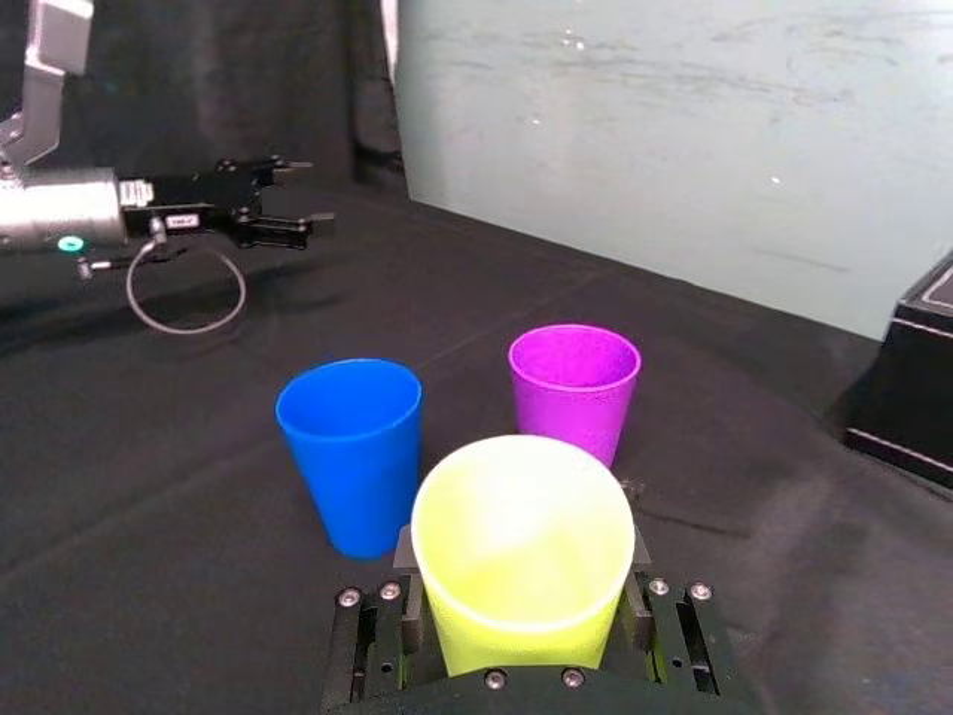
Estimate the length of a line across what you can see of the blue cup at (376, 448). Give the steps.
Real size ~ 5.5 cm
Edge pixels: (305, 480), (420, 430)
Size in pixels = sqrt((420 - 305)**2 + (480 - 430)**2) = 125 px
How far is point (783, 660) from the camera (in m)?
0.236
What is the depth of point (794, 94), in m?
0.662
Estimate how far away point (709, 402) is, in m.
0.390
